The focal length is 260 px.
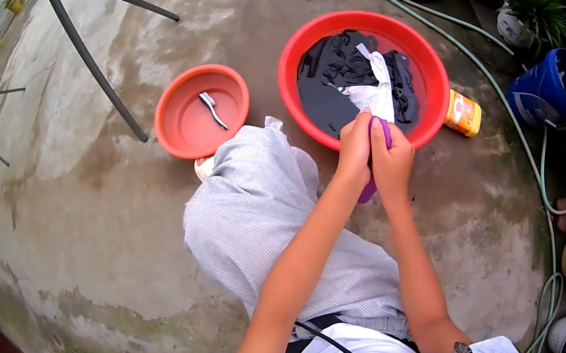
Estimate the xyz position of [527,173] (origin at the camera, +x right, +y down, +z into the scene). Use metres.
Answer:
(1.073, -0.027, 0.785)

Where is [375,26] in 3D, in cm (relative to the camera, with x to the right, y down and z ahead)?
(34.2, -57.8, 83.8)

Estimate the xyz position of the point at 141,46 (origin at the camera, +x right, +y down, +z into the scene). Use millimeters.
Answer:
(-774, -707, 1143)

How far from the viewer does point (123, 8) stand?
4.230ft

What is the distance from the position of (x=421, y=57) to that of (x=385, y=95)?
213 mm

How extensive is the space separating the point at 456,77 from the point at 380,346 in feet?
3.666

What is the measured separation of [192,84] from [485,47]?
4.467ft

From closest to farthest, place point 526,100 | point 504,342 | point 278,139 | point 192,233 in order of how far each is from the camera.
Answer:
1. point 504,342
2. point 192,233
3. point 278,139
4. point 526,100

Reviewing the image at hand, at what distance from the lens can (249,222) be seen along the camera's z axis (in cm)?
36.0

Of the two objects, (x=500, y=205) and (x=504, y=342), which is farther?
(x=500, y=205)

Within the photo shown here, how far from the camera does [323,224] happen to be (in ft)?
1.079

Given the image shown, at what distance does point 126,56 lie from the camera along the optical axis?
115.3 cm

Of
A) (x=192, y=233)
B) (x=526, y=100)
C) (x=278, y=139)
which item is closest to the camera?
(x=192, y=233)

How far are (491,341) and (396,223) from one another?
8.35 inches

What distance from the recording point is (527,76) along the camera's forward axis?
70.1 cm

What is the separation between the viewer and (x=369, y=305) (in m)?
0.358

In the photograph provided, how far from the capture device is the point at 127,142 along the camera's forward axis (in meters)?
1.072

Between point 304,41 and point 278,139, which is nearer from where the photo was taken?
point 278,139

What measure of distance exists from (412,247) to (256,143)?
0.310m

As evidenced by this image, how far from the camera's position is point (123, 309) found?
3.118 feet

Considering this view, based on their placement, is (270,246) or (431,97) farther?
(431,97)

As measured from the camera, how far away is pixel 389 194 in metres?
0.330

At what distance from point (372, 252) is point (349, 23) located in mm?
832
